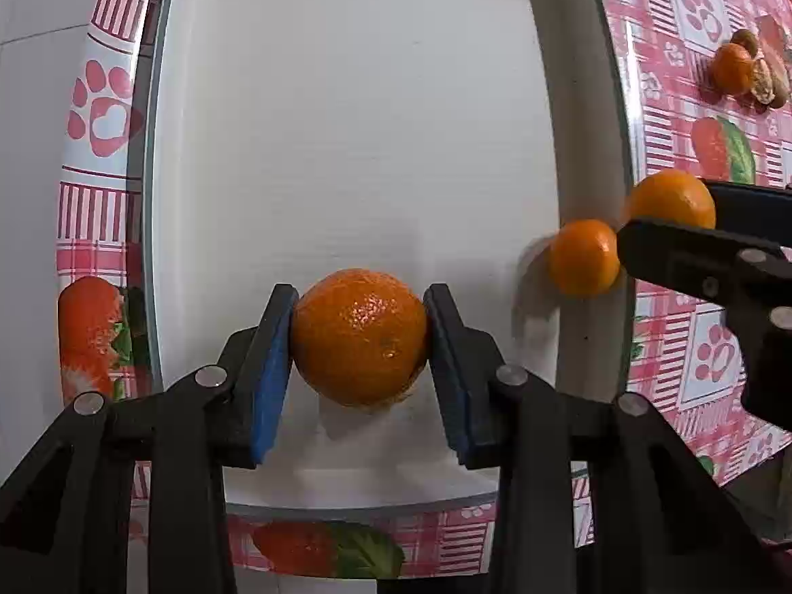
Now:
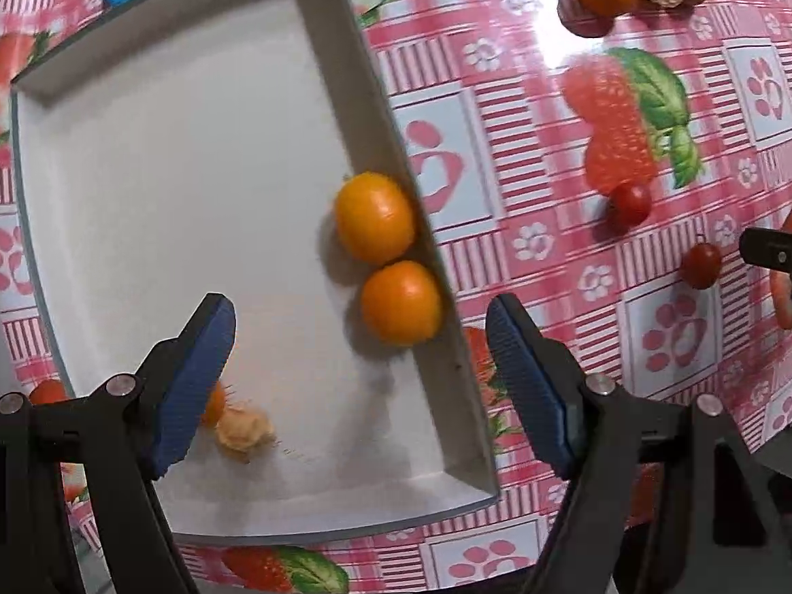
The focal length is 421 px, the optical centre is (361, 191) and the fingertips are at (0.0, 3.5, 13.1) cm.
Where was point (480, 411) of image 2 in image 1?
[615, 385]
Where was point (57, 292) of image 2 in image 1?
[163, 166]
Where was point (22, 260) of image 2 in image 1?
[111, 111]
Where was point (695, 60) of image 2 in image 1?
[764, 148]
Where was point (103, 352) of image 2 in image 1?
[196, 256]
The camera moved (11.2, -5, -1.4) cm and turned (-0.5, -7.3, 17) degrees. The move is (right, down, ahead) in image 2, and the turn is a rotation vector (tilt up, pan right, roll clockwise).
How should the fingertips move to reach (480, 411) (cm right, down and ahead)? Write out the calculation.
Same point in image 1: (615, 385)
Lens distortion: too large to triangulate
Depth by eye ~ 16.4 cm
Right of the camera ~ 5.3 cm
Down from the camera ~ 9.8 cm
Offset = (right, down, depth) - fingertips = (5.3, 9.8, 16.4) - (0.0, 3.5, 13.1) = (5.3, 6.3, 3.3) cm
Would the fingertips close on that exact spot? no
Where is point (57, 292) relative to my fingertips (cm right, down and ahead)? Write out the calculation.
Same point in image 1: (163, 166)
Lens distortion: too large to triangulate
Depth by eye ~ 19.1 cm
Right of the camera ~ -17.5 cm
Down from the camera ~ 5.8 cm
Offset = (right, down, depth) - fingertips = (-17.5, 5.8, 19.1) - (0.0, 3.5, 13.1) = (-17.5, 2.3, 6.0) cm
Would the fingertips close on that exact spot? no
